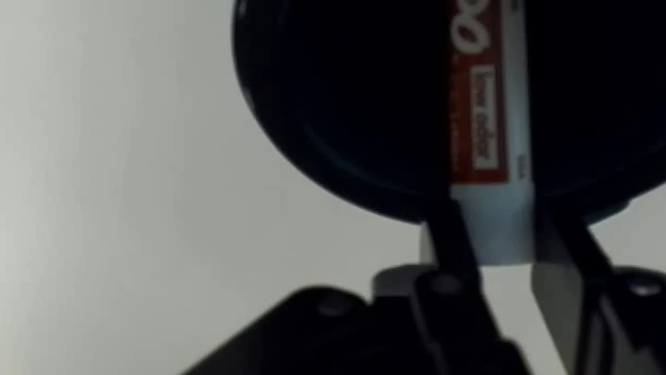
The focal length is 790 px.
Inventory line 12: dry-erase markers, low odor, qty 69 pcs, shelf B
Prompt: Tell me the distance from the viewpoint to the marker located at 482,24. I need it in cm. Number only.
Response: 16.7

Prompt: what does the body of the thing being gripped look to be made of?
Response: plastic, by the look of it

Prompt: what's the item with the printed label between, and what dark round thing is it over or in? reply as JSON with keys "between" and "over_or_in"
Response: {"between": "the gripper fingers", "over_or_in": "a dark round container"}

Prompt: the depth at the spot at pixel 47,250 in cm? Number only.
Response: 36.8

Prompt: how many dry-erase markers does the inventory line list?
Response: 69 pcs

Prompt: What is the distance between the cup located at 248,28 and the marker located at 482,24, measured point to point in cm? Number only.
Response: 5.2

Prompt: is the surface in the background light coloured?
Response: yes, pale grey or white

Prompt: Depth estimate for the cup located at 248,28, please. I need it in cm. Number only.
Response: 14.6

